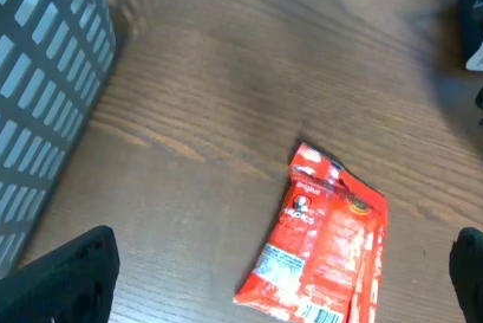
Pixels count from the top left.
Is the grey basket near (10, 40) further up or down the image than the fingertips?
up
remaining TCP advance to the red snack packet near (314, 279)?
about 19 centimeters
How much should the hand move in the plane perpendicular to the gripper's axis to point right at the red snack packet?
3 centimeters to the right; 23 centimeters down
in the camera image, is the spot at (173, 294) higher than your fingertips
no
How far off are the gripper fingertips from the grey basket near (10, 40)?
about 19 centimeters
